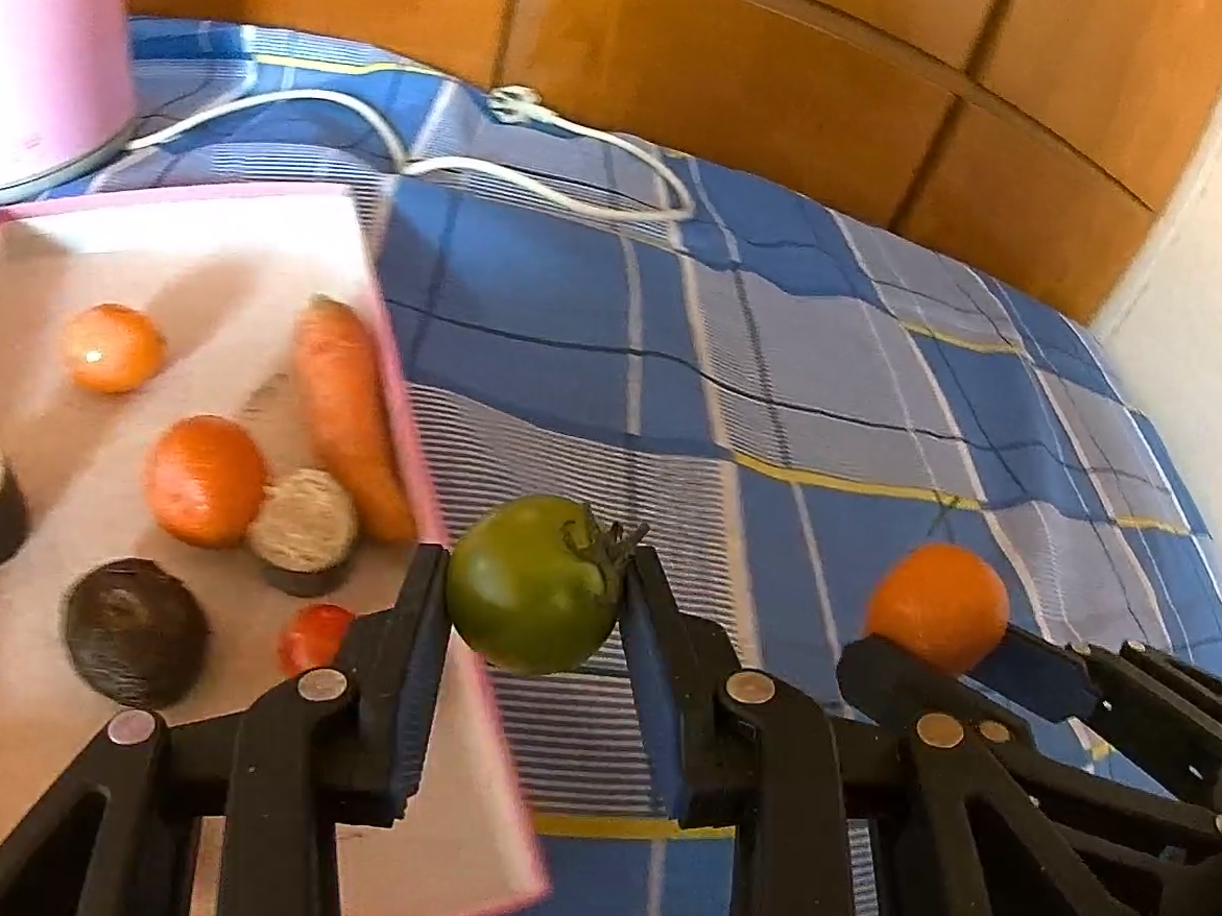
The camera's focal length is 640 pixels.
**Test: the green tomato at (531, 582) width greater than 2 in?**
no

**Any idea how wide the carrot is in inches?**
1.1

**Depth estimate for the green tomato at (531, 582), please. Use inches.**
3.9

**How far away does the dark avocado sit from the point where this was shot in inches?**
5.2

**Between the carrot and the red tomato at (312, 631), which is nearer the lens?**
red tomato

